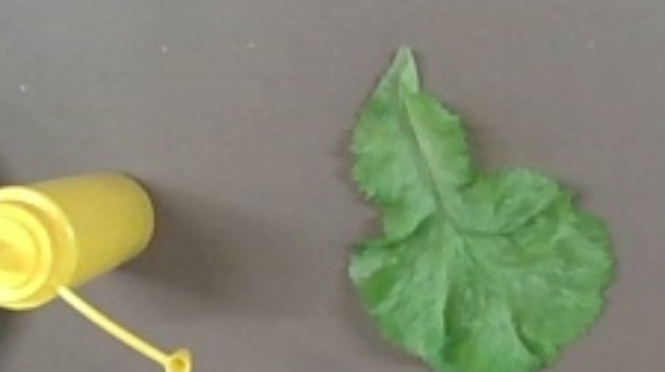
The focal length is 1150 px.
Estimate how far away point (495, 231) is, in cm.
56.1
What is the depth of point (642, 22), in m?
0.55
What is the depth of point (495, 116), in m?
0.56
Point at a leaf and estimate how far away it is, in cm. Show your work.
Position in the image: (486, 276)
Edge pixels: (352, 154), (567, 344)
Apparent size = sqrt((567 - 352)^2 + (344 - 154)^2) = 287 px
True size ≈ 14.3 cm
Depth = focal length * true size / apparent size = 1150 * 14.3 / 287 = 57.3 cm
